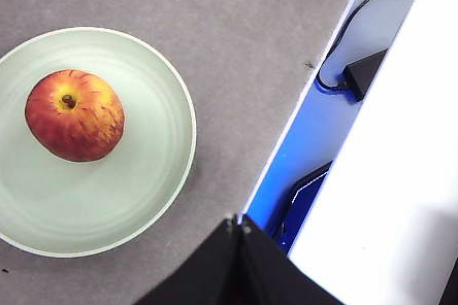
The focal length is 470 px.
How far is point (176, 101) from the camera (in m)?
0.41
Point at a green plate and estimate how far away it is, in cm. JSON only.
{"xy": [52, 206], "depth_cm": 39.9}
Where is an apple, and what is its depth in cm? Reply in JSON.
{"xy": [75, 113], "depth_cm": 36.1}
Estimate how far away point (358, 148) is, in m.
0.42
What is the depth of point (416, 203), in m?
0.41
